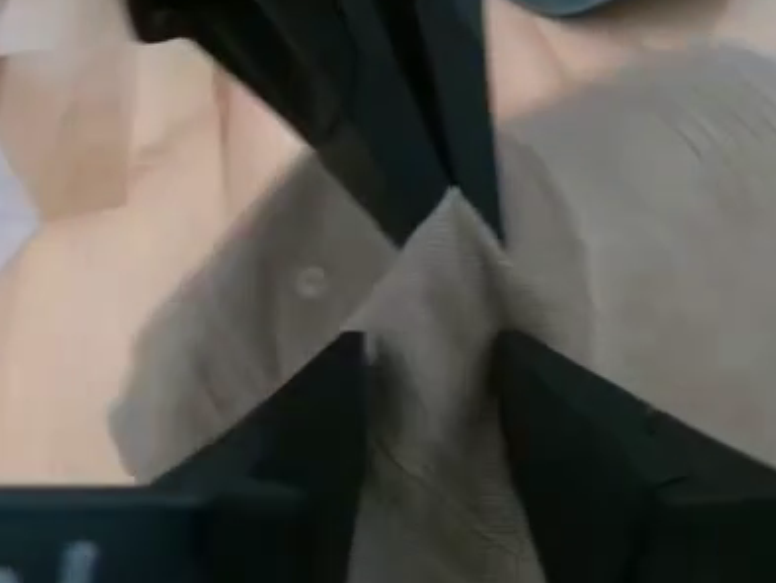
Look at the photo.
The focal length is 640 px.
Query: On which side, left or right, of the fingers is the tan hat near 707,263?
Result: Right!
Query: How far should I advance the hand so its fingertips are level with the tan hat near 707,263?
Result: The tan hat near 707,263: 2.8 cm.
